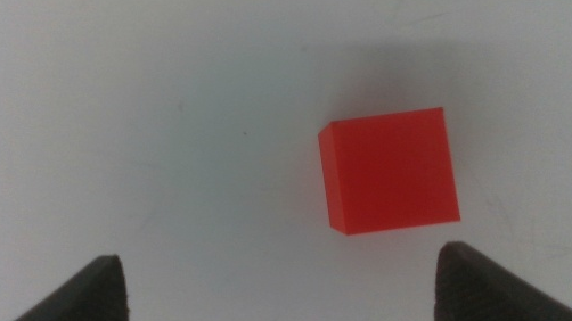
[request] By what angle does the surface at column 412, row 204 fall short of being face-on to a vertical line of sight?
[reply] Around 2 deg
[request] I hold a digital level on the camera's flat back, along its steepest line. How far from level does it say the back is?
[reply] Around 6 deg
